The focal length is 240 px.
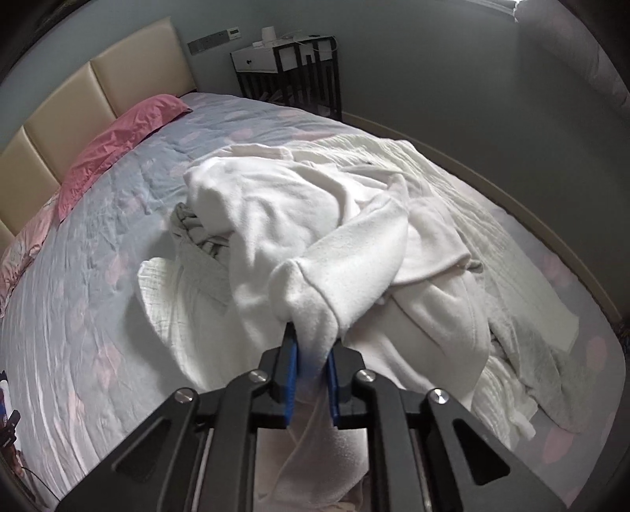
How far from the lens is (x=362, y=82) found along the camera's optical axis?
1.021m

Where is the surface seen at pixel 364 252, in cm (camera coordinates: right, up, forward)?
(3.3, 0.8, 14.9)

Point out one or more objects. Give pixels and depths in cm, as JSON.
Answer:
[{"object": "white fleece garment", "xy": [315, 252], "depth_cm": 14.1}]

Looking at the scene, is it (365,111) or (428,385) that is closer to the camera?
(428,385)

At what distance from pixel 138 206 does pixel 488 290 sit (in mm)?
625

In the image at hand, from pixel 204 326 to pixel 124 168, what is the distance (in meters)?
0.721

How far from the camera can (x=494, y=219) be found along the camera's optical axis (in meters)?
0.273

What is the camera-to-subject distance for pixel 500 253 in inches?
9.74

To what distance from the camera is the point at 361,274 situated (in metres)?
0.137

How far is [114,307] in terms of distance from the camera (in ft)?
0.962

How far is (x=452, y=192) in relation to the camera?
0.991 feet

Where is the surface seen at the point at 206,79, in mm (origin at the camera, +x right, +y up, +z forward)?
(-632, 1110, 1024)

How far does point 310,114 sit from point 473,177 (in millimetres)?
866

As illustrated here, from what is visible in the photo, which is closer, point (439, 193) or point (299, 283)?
point (299, 283)

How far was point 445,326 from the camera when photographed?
15.4cm

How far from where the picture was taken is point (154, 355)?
244mm

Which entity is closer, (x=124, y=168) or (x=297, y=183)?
(x=297, y=183)

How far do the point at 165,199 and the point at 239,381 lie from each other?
0.469m
